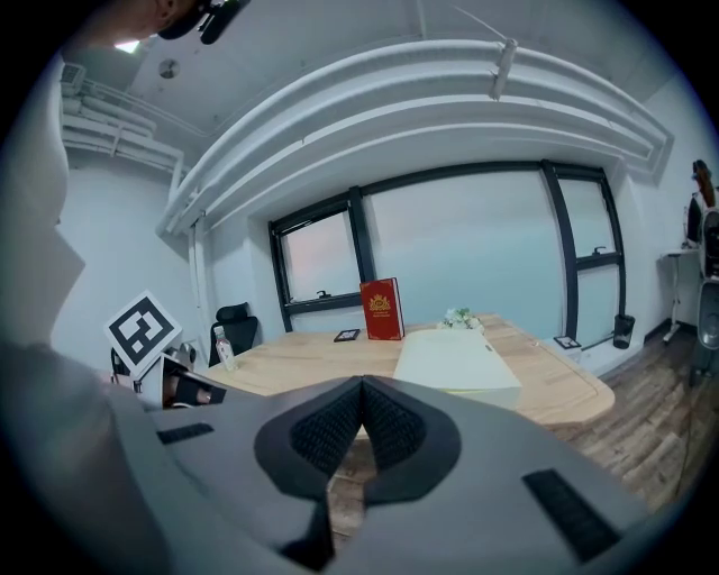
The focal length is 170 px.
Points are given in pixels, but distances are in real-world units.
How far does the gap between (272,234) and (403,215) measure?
4.089ft

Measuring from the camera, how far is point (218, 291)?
1.516 meters

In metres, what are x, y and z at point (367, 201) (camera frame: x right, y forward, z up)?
(0.048, 1.302, 0.753)

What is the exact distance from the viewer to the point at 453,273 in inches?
45.98

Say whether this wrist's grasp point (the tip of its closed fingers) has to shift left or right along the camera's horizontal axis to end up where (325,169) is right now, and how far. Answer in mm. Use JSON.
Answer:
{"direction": "left", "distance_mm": 256}

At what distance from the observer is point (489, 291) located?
3.598 feet

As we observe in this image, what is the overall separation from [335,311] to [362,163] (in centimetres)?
117.0

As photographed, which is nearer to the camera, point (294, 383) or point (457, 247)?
point (294, 383)

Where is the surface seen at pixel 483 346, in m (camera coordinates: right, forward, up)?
(0.317, 0.378, -0.140)

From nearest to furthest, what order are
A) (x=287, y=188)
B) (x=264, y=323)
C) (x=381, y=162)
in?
(x=381, y=162) < (x=287, y=188) < (x=264, y=323)

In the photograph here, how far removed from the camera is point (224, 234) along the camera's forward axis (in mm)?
1405

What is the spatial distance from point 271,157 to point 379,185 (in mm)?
829

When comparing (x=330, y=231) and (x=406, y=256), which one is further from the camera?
(x=330, y=231)

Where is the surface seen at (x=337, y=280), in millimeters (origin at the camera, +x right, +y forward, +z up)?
(-211, 1453, 107)

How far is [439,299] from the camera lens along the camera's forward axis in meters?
1.216

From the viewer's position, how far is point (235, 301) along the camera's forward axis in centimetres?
142.7

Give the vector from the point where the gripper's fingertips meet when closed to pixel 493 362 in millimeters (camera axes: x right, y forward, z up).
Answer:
(290, 190, -96)

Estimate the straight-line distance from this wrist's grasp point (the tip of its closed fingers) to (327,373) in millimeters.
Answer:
486

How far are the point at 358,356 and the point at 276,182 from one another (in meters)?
1.480

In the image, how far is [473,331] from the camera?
1.603ft

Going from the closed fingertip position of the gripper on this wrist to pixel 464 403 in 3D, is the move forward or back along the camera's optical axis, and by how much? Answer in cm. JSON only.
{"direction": "back", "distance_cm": 4.1}

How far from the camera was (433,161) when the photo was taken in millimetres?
1005

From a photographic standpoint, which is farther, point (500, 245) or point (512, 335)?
point (500, 245)

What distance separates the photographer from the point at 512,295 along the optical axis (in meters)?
1.041

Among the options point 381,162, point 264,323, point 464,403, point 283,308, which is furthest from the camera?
point 283,308

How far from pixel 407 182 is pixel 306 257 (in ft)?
3.561

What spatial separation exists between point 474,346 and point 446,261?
3.051ft
